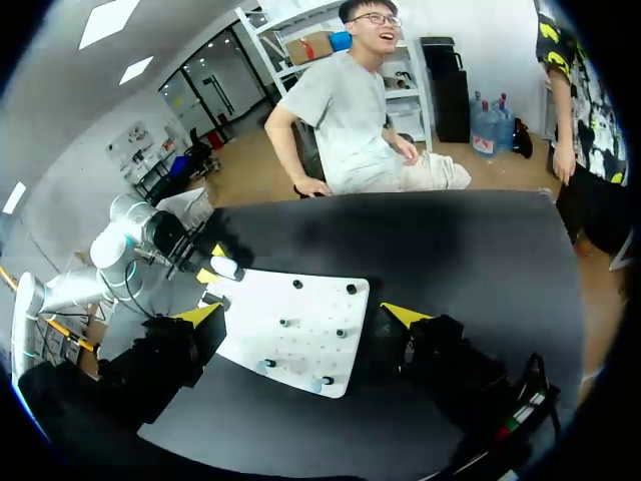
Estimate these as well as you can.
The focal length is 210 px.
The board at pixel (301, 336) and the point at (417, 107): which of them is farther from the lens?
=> The point at (417, 107).
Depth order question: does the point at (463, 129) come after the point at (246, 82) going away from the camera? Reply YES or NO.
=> NO.
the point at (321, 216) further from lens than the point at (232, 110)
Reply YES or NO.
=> NO.
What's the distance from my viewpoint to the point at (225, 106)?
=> Around 3.7 metres.
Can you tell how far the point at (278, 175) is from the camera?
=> Around 2.2 metres.
